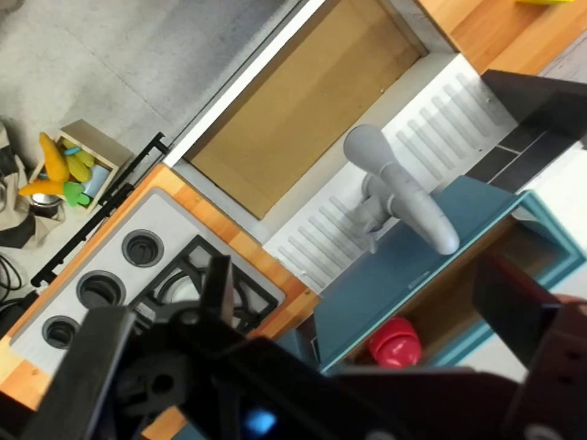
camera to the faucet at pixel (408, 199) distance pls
33.8 cm
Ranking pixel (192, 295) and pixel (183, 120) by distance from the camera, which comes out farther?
pixel (183, 120)
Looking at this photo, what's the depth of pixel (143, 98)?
102.3 cm
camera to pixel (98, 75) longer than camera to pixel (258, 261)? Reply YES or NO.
YES
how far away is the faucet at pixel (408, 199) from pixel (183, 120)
81.9 cm
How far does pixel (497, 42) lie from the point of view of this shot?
50.4 cm
